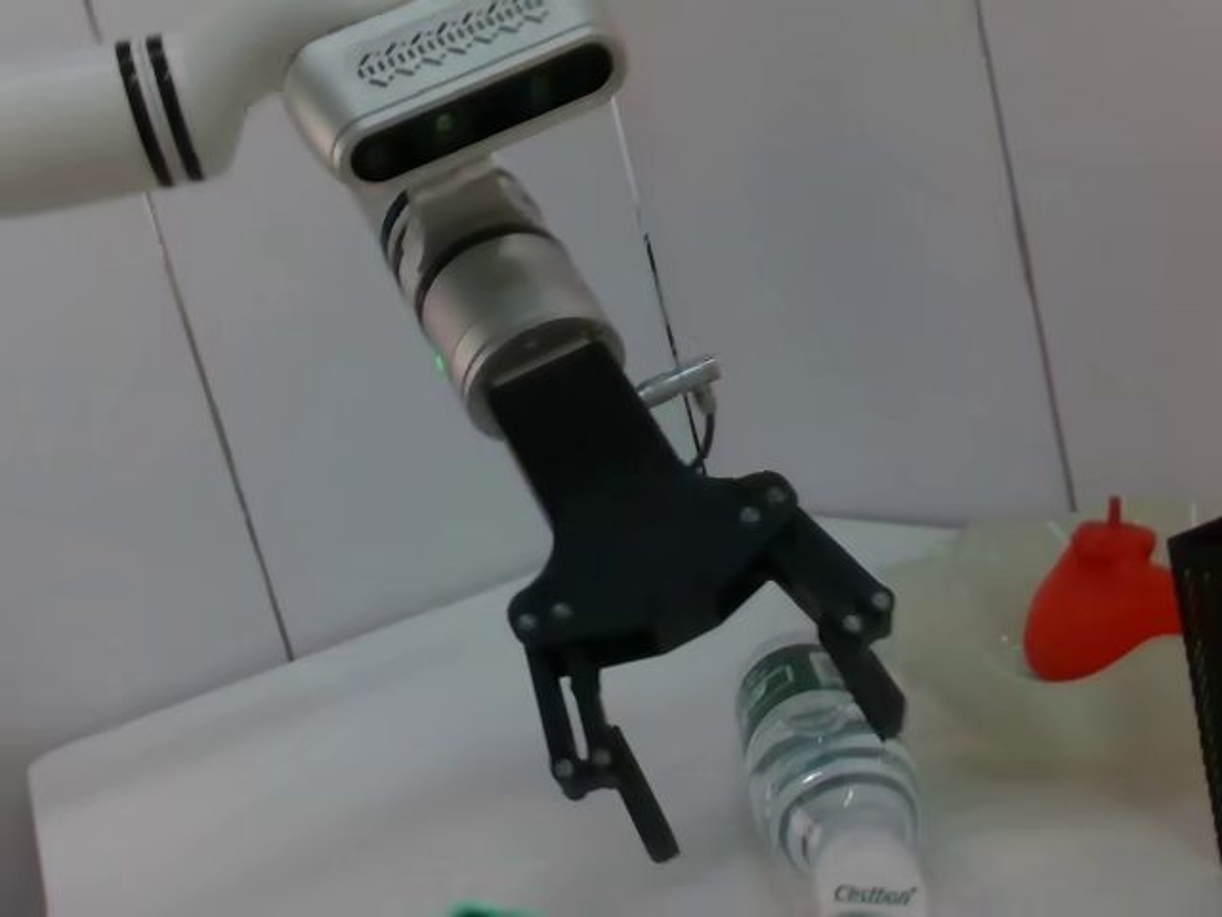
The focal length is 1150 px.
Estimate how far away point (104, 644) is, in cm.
84.6
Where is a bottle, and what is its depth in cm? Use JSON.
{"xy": [839, 805], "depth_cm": 37.7}
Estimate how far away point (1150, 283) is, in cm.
65.4
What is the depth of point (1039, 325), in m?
0.727
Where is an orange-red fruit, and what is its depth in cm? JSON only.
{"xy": [1093, 608], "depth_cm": 48.3}
